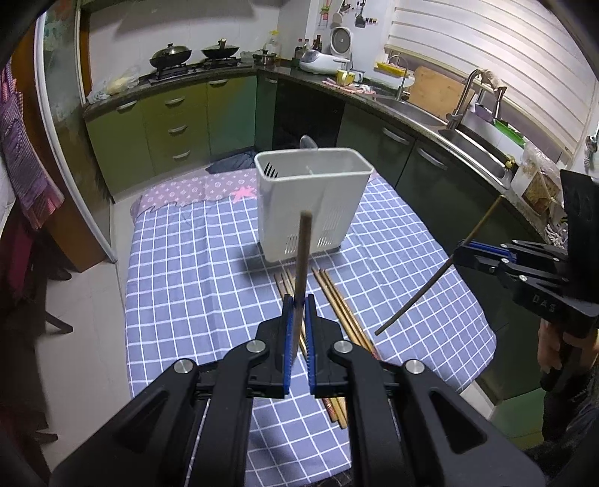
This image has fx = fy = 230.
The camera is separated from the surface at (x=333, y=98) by 97.9cm.
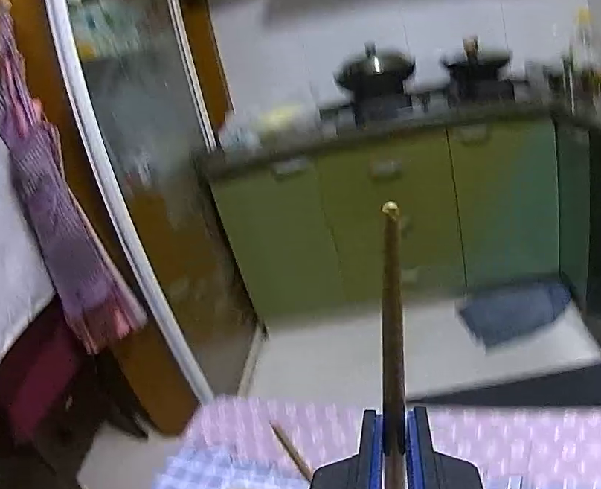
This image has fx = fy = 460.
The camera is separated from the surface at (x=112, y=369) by 152.4cm.
